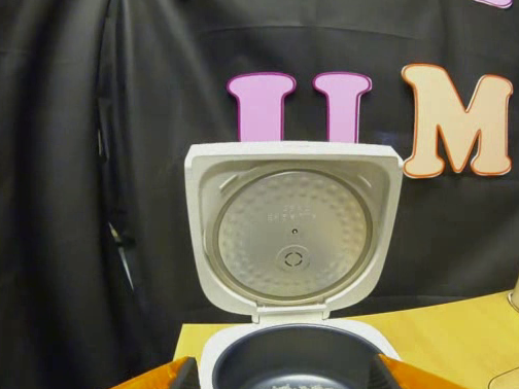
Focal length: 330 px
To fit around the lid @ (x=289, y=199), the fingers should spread 220 mm.
